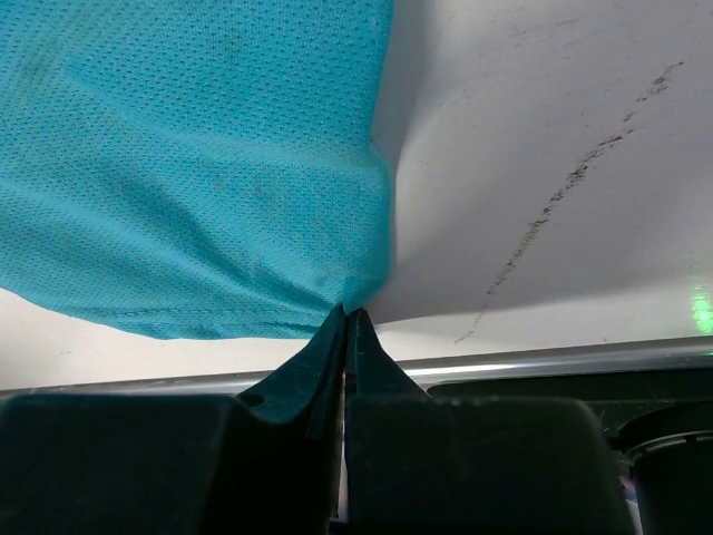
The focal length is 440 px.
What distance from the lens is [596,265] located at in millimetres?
111

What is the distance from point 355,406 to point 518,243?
0.287ft

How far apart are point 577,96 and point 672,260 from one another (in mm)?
52

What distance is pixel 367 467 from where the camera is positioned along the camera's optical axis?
0.100ft

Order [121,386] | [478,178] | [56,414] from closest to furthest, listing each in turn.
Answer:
[56,414]
[478,178]
[121,386]

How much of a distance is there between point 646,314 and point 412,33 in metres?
0.099

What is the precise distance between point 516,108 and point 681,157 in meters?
0.034

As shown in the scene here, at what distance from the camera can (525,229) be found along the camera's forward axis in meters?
0.106

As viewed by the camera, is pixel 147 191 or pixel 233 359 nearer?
pixel 147 191

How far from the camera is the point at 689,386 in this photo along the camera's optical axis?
13.0 centimetres

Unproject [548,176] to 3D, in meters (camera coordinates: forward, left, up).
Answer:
(0.094, -0.039, 0.019)

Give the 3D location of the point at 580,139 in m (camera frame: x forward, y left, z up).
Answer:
(0.086, -0.043, 0.025)

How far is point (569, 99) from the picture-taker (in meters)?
0.080

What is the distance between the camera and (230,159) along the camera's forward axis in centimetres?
10.5

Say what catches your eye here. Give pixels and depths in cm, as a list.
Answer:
- shirt (201, 167): 10.8 cm

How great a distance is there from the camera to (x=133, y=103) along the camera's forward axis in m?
0.095

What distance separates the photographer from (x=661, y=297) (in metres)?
0.114

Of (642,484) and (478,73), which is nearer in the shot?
(478,73)
